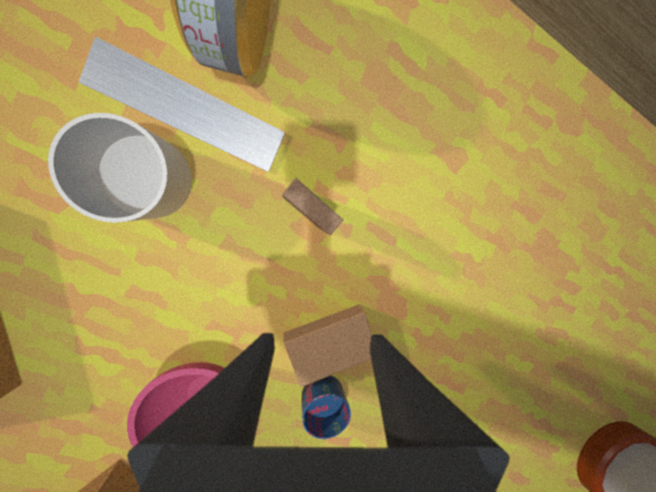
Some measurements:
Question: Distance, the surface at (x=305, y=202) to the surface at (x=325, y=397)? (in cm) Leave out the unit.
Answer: 17.4

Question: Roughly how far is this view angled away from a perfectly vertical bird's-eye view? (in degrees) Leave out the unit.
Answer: 12

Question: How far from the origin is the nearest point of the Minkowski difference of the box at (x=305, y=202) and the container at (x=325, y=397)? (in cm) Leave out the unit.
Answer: 12.7

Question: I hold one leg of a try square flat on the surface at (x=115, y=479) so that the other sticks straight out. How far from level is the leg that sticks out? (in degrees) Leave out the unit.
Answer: 0

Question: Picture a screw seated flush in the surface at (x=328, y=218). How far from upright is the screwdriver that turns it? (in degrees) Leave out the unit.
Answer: 0

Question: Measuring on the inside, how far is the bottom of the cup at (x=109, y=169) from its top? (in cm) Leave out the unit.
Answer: 3.6

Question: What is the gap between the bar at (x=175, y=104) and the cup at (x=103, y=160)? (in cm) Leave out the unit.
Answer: 1.1

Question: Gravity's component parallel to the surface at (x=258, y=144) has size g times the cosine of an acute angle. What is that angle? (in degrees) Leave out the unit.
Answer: 90

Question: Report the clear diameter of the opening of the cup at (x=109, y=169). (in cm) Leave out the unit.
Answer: 5.4

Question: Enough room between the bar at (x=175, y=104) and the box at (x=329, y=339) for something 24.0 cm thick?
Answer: no

